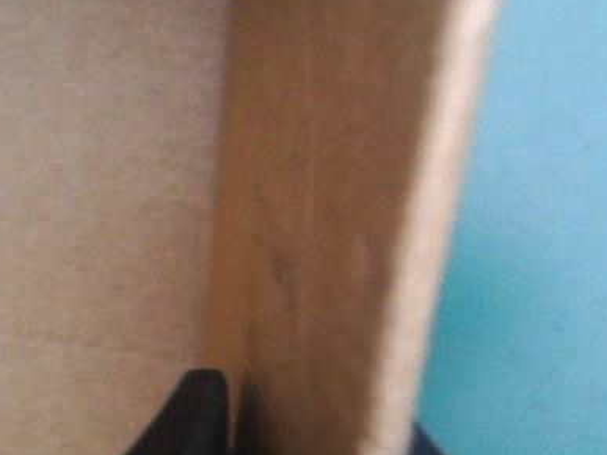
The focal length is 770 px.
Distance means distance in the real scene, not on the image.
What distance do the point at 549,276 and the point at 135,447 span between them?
10.6 cm

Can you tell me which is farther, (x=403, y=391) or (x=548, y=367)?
(x=548, y=367)

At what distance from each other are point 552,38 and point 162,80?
0.080m

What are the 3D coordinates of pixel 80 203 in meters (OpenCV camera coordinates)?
(-0.048, -0.005, 0.165)

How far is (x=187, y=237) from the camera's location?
0.164 m

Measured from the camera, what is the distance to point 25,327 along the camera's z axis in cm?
17.1

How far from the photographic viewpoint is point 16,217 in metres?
0.166

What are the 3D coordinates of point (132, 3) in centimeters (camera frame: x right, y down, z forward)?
(-3.5, -4.5, 15.6)

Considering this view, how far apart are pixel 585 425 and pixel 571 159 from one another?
0.058m

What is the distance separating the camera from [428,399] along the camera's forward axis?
174 millimetres

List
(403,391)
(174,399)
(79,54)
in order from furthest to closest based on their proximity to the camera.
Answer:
(79,54), (174,399), (403,391)

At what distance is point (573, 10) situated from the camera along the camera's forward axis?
0.523ft

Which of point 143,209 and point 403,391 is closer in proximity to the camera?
point 403,391

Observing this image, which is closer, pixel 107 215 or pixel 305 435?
pixel 305 435

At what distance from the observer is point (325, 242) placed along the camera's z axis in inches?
3.35

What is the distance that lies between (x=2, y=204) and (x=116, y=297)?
0.032 metres

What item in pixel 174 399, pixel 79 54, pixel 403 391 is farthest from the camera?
pixel 79 54

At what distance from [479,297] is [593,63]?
0.054 m

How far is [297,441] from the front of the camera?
9.3cm

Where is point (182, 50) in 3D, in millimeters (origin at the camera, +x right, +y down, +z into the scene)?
(-25, -36, 157)

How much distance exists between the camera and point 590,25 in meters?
0.160

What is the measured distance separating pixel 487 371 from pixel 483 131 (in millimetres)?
52

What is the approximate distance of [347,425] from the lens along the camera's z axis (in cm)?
7.6
